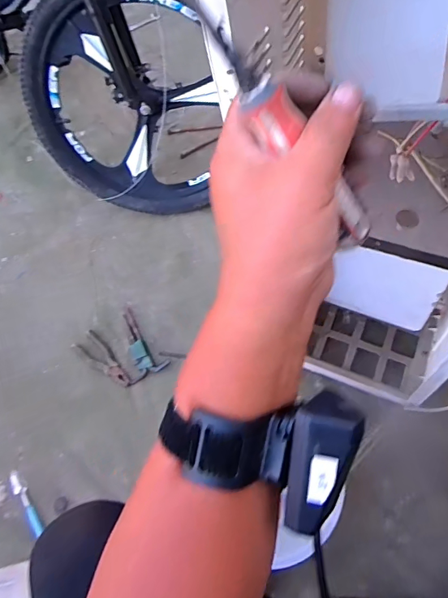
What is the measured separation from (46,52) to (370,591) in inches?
47.14

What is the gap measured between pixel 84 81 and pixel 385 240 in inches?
49.97

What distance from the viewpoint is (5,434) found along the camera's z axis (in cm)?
105.1

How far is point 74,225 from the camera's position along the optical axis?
1202 mm

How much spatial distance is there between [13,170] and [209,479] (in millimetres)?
1320

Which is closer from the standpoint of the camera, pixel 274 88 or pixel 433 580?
pixel 274 88

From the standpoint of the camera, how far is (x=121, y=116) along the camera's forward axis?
4.776 ft

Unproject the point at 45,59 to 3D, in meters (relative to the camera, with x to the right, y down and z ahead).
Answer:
(-0.368, -0.507, 0.926)

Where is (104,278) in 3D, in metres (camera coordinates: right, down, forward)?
(-0.284, -0.059, 1.125)

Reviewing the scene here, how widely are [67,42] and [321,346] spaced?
2.705 ft

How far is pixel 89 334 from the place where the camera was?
3.537 feet

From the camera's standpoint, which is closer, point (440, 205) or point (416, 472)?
point (440, 205)

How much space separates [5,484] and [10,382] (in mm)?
209

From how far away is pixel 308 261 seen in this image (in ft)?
0.710

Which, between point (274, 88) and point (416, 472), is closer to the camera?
point (274, 88)

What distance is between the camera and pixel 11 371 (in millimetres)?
1096

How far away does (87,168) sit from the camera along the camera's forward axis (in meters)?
1.082

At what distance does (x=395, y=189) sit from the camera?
0.414m

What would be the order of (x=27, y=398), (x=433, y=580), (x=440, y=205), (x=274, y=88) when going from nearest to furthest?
1. (x=274, y=88)
2. (x=440, y=205)
3. (x=433, y=580)
4. (x=27, y=398)

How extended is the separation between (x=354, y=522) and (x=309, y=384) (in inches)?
10.04

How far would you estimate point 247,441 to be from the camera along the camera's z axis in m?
0.235

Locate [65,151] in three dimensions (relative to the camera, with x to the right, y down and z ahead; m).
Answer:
(-0.363, -0.351, 1.053)

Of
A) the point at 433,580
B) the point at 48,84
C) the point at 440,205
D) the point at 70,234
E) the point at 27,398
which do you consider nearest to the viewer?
the point at 440,205
